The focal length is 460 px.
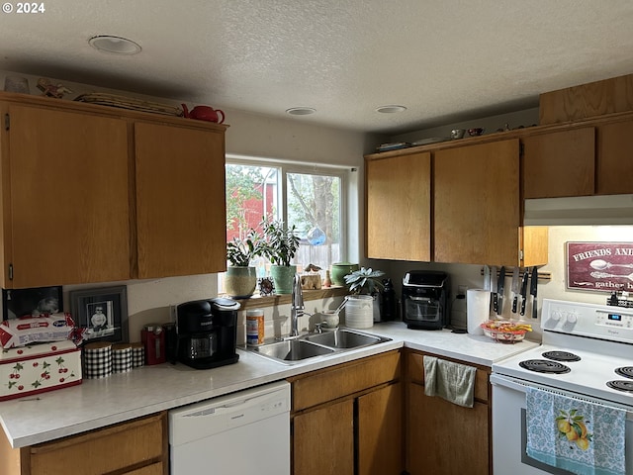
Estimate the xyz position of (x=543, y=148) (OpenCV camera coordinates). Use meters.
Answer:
(1.21, -0.47, 2.45)

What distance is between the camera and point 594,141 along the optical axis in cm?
226

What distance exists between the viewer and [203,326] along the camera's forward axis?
2.25 m

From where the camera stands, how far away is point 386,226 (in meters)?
3.29

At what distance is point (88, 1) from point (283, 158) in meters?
1.70

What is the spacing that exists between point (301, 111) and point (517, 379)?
1894 millimetres

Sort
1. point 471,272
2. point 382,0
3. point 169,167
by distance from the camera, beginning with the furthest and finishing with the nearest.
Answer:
point 471,272
point 169,167
point 382,0

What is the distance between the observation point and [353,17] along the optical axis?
1.54 metres

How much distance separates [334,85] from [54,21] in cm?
122

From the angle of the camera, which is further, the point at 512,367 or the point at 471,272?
the point at 471,272

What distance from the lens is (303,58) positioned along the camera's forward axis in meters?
1.91

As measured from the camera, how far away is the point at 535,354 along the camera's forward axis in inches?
98.5

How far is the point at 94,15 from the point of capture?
149 centimetres

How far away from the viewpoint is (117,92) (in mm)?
2350

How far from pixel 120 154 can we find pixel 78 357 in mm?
911

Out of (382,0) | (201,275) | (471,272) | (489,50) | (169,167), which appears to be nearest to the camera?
(382,0)

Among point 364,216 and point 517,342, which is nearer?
point 517,342

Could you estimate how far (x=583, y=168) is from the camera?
2.30m

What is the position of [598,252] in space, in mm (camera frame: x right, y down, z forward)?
(1565, 85, 2539)

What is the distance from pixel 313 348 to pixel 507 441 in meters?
1.15

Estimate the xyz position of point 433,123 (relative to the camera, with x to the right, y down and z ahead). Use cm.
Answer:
(81, -79, 318)

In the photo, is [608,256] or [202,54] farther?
[608,256]

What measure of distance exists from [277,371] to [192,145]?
1.18 metres
